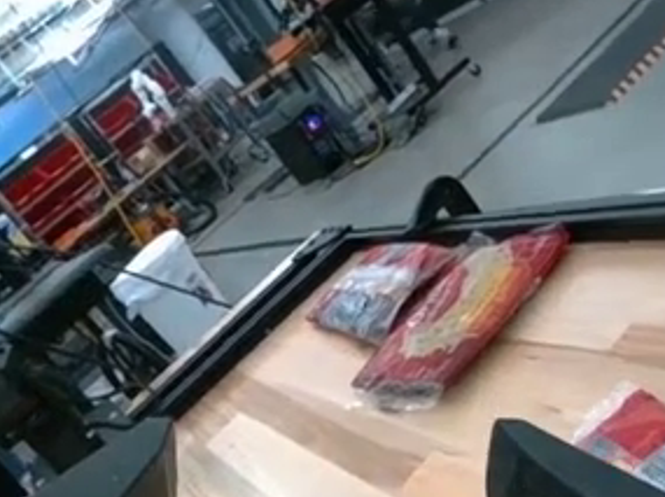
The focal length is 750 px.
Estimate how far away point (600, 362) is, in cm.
42.2
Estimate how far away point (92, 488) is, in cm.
8.0
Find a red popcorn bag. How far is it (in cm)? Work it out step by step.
Location: (460, 316)
Opposite edges: (379, 407), (537, 229)
Apparent size = sqrt((537 - 379)^2 + (407 - 229)^2) = 238 px
Actual size ≈ 18.1 cm
Distance from the camera = focal length * actual size / apparent size = 750 * 18.1 / 238 = 57.0 cm
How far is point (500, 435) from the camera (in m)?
0.101
